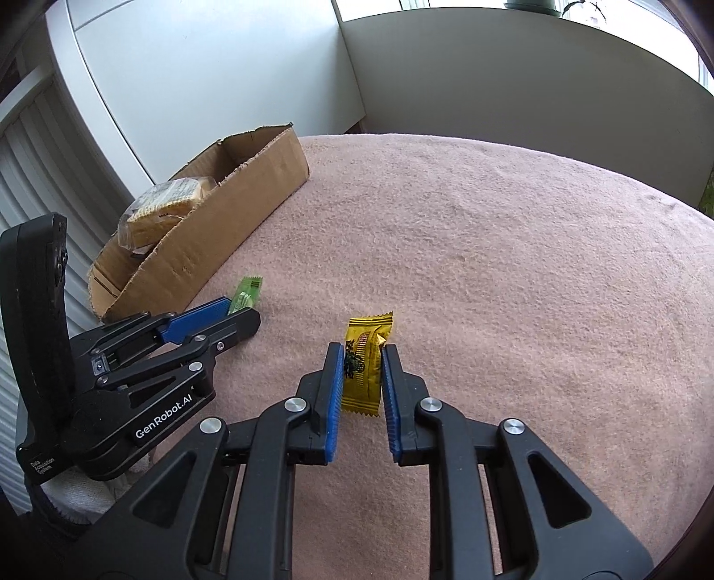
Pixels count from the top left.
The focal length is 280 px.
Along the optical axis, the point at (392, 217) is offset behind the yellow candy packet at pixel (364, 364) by 9 cm.
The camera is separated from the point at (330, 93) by 57 cm.
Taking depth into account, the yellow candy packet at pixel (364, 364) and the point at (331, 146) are 29 cm apart.
